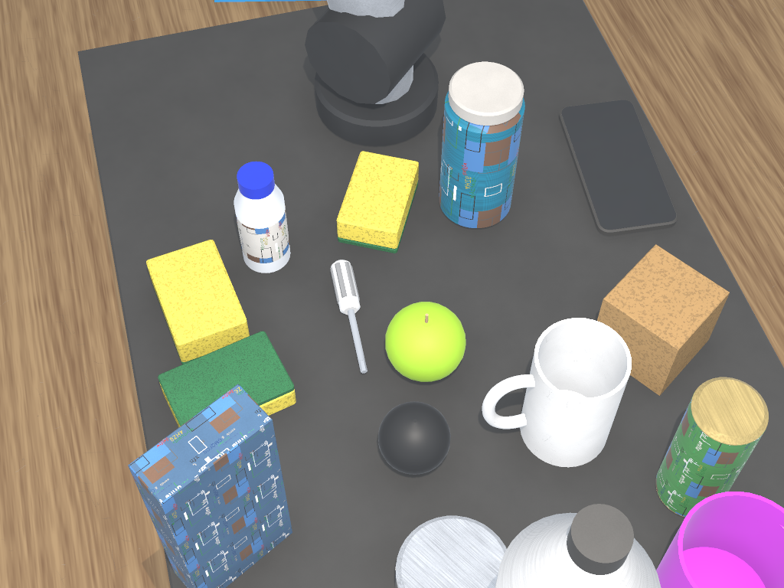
the box at (216, 491) depth estimate ... 0.726 m.
depth to the spot at (4, 540) ... 1.577 m.
depth to the spot at (735, 324) ... 0.978 m.
Euclidean the box at (216, 491)–the spot at (471, 140) ... 0.372 m.
estimated depth of the spot at (471, 140) ... 0.933 m.
Euclidean the sponge at (197, 300)–the spot at (347, 193) ... 0.171 m.
depth at the sponge at (197, 300) ... 0.945 m.
shallower of the spot at (264, 285) and the spot at (432, 581) ... The spot at (432, 581).
